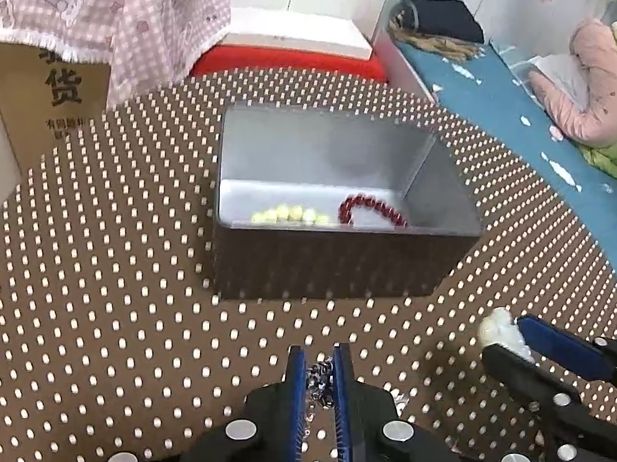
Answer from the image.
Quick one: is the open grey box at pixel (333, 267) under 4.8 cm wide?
nope
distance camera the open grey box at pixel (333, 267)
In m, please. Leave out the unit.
0.207
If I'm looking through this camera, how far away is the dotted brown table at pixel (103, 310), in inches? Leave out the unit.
7.7
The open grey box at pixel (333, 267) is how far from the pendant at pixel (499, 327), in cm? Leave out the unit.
9.6
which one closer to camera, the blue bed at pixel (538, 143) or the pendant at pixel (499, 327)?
pendant
